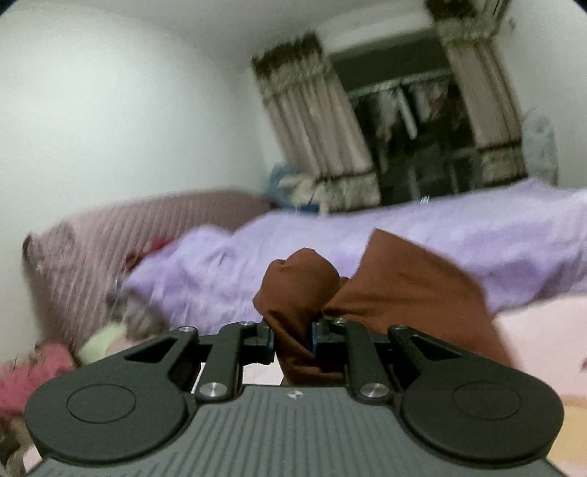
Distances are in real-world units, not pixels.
line length pixel (454,139) to pixel (443,101)	0.53 m
pixel (454,139) depth (from camera)	2.66 m
pixel (230,13) z-depth	1.69 m
